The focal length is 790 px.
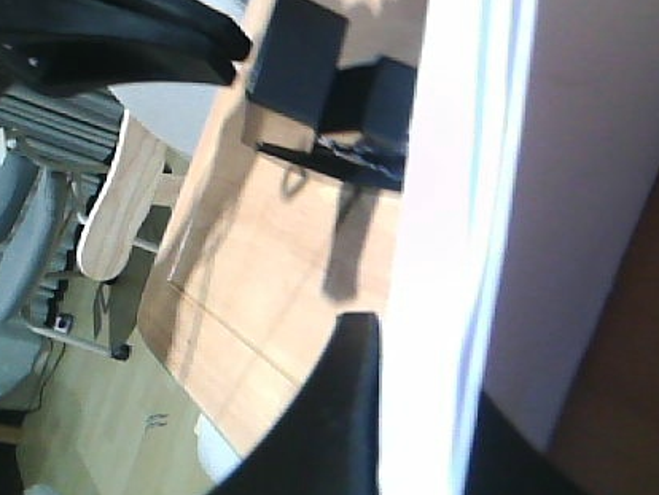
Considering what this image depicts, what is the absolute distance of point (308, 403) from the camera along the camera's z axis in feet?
0.30

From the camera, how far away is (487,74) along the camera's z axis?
93 mm

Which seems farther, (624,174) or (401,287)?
(624,174)

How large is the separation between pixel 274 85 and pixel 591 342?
10.5 centimetres

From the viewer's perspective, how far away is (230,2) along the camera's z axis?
2.246 ft

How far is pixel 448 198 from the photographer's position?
98 mm

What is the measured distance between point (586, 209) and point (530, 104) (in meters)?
0.04

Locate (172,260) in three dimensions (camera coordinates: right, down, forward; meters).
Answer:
(-0.093, 0.007, 0.483)

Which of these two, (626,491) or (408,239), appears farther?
(626,491)

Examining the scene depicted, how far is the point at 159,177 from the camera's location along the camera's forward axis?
1029mm

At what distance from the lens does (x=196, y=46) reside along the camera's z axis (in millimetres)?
213

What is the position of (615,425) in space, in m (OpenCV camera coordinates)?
(0.068, 0.042, 0.188)

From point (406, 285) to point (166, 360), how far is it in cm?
36.5

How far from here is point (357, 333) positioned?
108mm

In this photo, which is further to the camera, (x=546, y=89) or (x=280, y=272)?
(x=280, y=272)

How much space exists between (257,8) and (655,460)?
383mm

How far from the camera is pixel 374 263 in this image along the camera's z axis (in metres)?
0.29

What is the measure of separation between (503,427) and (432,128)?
0.04 metres

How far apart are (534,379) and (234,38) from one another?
12.1 cm

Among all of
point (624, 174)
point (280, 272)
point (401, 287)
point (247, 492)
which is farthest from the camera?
point (280, 272)

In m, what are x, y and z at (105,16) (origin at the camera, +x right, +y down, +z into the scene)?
(-0.061, -0.063, 0.215)

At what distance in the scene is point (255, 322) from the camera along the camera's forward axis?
1.198ft

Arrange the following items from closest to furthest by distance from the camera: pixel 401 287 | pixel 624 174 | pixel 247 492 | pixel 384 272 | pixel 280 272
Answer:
pixel 247 492 < pixel 401 287 < pixel 624 174 < pixel 384 272 < pixel 280 272
